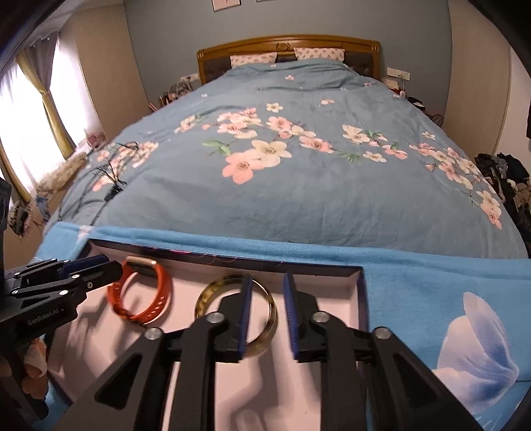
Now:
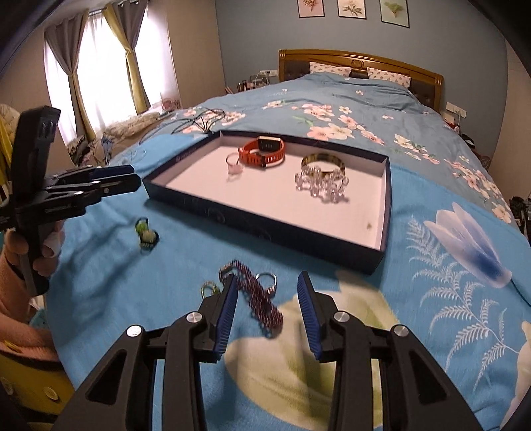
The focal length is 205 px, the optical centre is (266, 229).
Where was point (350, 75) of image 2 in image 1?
[276, 60]
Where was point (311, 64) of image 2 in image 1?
[232, 58]
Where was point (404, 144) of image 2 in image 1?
[356, 137]
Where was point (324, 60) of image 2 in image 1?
[246, 50]
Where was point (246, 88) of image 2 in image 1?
[168, 100]
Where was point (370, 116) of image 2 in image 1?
[306, 105]
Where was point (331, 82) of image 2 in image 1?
[256, 73]
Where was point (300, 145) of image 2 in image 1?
[189, 263]
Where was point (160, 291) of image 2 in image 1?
out of view
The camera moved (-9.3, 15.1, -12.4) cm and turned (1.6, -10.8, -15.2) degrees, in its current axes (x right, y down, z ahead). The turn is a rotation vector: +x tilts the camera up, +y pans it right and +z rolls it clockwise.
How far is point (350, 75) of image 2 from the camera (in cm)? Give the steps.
In image 1: (276, 60)
Lens distortion: too large to triangulate
Depth by eye ≈ 144.3 cm
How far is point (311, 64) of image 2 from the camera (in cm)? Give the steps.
In image 1: (232, 58)
Lens distortion: too large to triangulate
Depth by eye ≈ 155.7 cm
